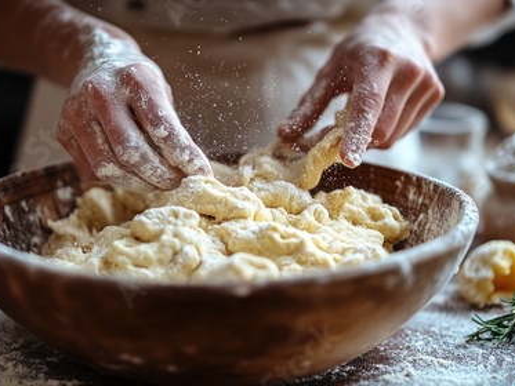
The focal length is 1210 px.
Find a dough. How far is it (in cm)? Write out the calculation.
Position in the image: (225, 229)
Edge pixels: (49, 240), (407, 224)
Apparent size = √((407 - 49)² + (240 - 224)²) = 358 px
True size ≈ 25.7 cm
Depth = focal length × true size / apparent size = 1210 × 25.7 / 358 = 86.9 cm
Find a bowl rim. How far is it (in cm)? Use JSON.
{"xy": [224, 287], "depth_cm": 72.4}
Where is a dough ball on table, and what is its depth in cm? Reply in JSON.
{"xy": [496, 273], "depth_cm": 97.9}
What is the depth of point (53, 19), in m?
1.069
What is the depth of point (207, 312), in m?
0.731
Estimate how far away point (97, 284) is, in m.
0.739
